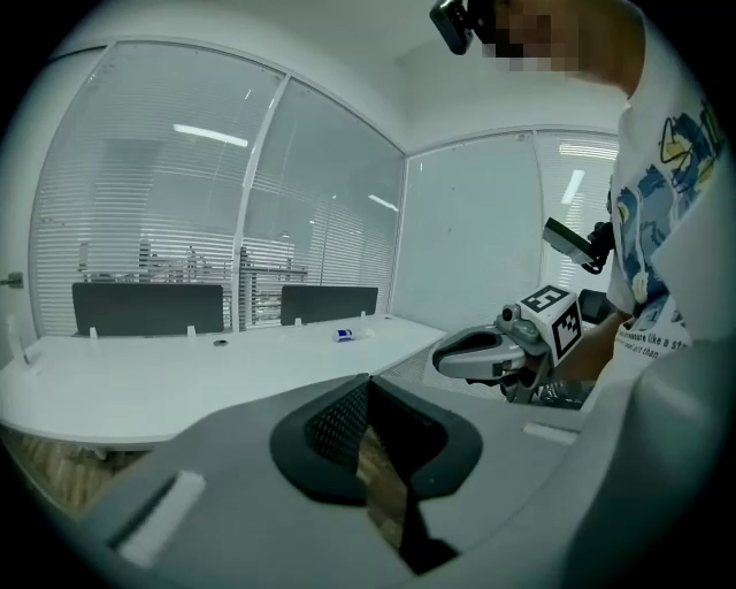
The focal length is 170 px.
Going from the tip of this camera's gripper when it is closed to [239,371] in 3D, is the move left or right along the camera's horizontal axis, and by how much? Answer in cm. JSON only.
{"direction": "left", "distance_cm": 45.7}

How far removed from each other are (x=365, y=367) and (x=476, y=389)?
1011 mm

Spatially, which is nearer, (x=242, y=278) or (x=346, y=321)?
(x=242, y=278)

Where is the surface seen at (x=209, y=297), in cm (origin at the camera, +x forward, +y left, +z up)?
(64.3, 72.8, -2.6)

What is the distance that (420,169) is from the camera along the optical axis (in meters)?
1.380

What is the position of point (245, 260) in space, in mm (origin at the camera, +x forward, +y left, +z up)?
(769, 616, 158)

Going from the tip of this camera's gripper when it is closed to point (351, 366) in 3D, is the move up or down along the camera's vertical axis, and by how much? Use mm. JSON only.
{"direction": "down", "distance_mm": 251}

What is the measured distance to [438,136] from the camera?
119.4 centimetres

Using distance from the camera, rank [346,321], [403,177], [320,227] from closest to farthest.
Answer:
[320,227] < [346,321] < [403,177]

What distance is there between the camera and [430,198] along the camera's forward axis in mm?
1332

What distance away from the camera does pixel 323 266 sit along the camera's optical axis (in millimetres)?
1104

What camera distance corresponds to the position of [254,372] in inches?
20.49

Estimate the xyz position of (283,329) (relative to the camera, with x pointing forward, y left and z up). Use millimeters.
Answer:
(912, 472, -214)

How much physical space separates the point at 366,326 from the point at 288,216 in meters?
0.841

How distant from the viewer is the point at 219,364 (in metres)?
0.500

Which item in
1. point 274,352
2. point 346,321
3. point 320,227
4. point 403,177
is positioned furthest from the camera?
point 403,177

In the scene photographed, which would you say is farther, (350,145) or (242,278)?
(350,145)

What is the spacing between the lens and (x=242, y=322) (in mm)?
792

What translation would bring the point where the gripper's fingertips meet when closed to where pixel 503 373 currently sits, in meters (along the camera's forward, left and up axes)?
(0.053, -0.151, -0.043)

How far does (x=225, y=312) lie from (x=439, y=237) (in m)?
1.499

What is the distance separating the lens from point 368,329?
1.026 m

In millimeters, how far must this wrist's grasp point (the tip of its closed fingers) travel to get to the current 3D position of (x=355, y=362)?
648

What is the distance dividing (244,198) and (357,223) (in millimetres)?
757

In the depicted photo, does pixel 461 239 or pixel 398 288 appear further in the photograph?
pixel 398 288

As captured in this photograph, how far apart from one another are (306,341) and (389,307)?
0.970 m

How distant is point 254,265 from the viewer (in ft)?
2.647

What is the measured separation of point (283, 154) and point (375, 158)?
2.555 ft
